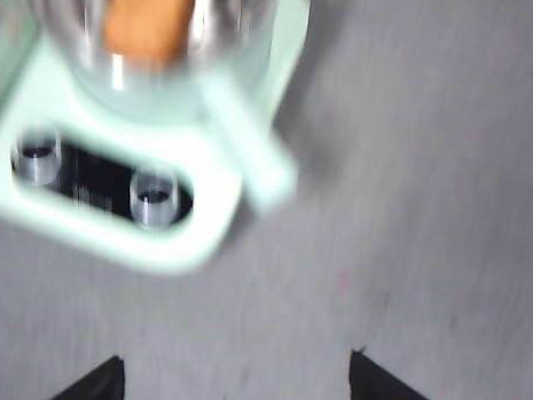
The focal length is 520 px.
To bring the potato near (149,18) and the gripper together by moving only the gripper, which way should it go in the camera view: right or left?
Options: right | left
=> left
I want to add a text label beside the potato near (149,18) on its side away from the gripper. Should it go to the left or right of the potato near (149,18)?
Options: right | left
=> left
